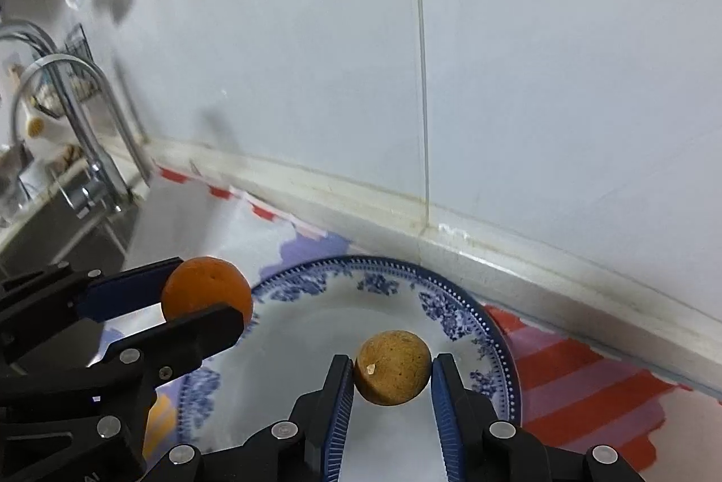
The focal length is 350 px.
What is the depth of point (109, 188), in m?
0.390
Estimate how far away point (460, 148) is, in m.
0.184
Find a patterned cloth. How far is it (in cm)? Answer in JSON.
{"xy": [584, 390], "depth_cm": 18.9}
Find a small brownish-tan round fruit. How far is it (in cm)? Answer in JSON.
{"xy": [392, 369], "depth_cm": 10.8}
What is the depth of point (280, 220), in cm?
30.0
